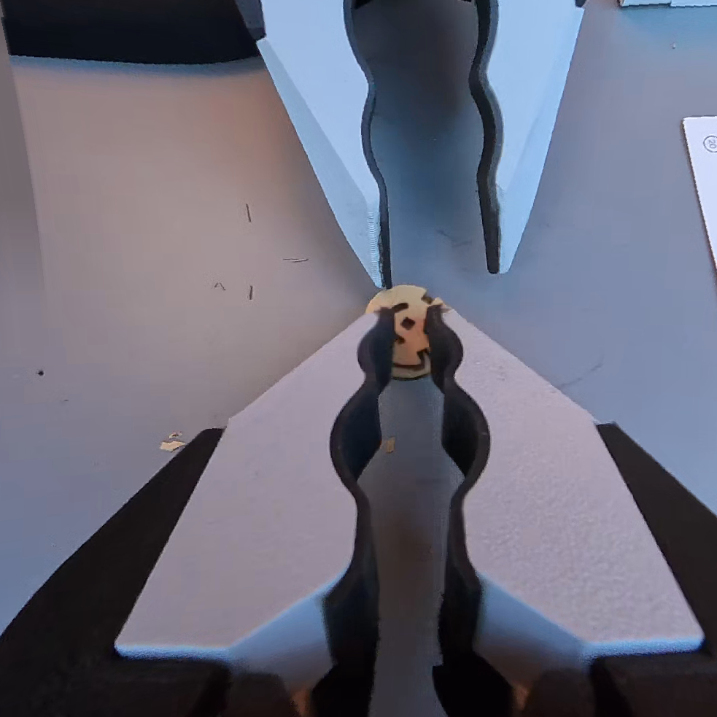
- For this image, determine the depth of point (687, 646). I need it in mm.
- Maybe 60mm.
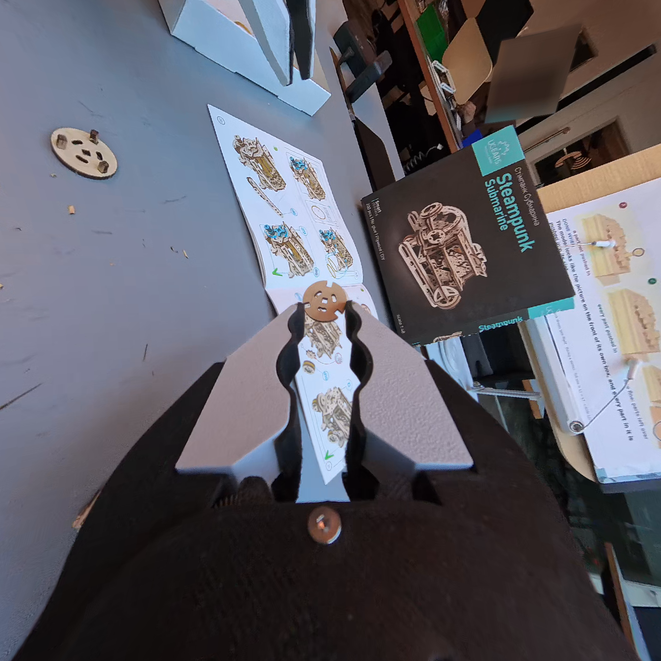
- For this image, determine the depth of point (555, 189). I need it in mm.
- Maybe 327mm.
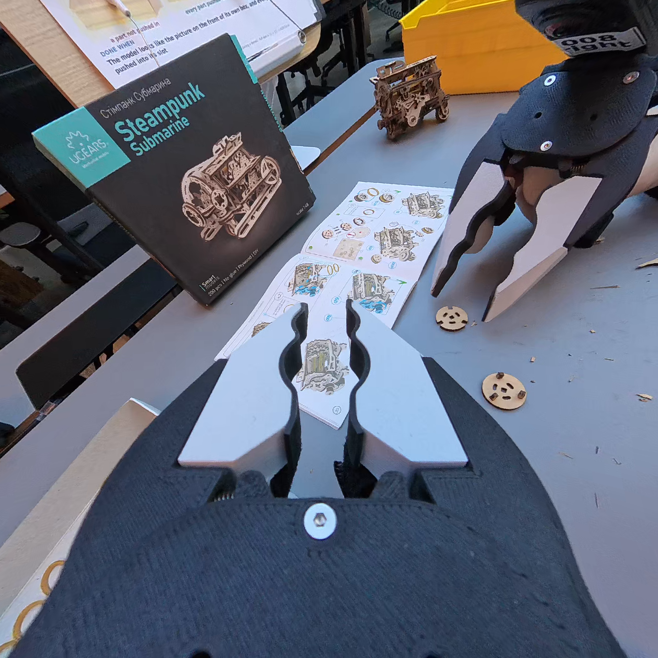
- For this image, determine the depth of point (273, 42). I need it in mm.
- Maybe 332mm.
